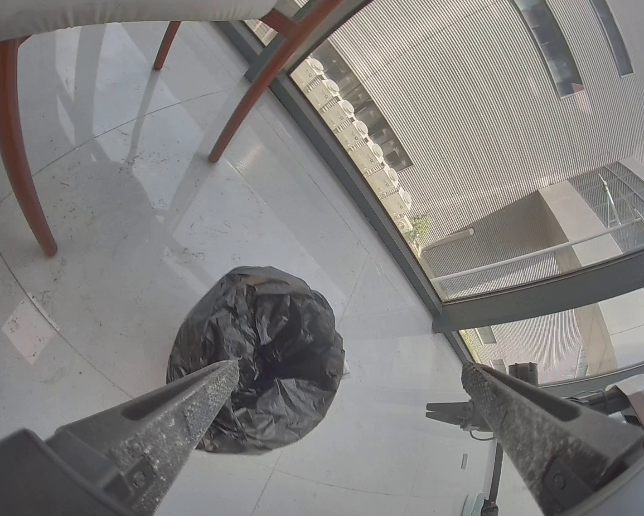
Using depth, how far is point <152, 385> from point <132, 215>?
0.331 metres
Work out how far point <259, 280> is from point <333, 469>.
0.670 metres
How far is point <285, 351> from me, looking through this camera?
0.361 metres
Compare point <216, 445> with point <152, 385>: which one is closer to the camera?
point <216, 445>
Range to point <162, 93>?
0.500 metres
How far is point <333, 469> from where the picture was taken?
0.567 metres
